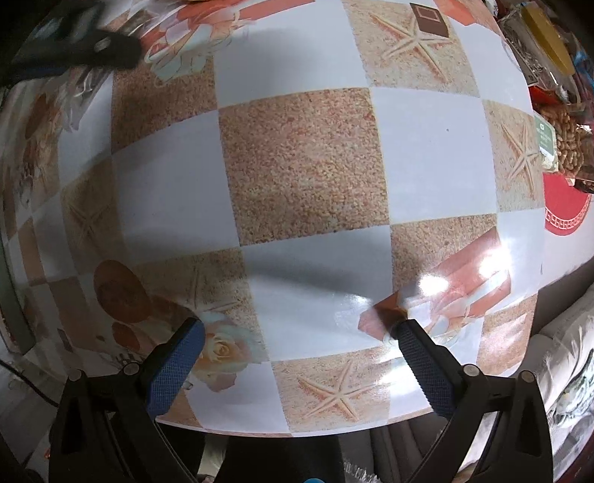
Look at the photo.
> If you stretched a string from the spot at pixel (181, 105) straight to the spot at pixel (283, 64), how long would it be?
Looks like 5.6 cm.
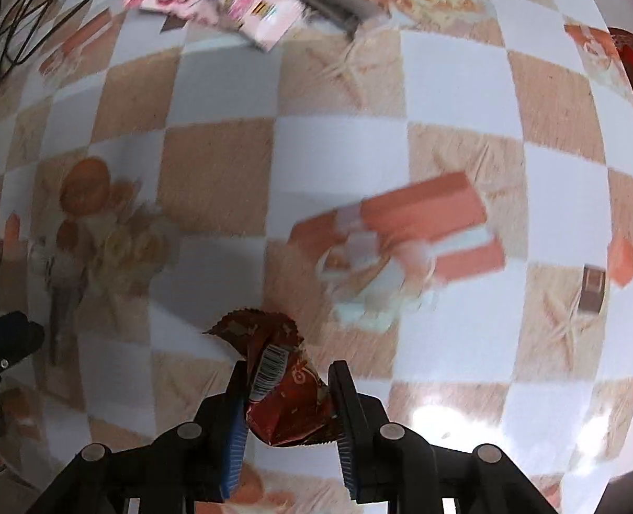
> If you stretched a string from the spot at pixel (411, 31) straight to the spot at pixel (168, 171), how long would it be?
Looks like 18.1 cm.
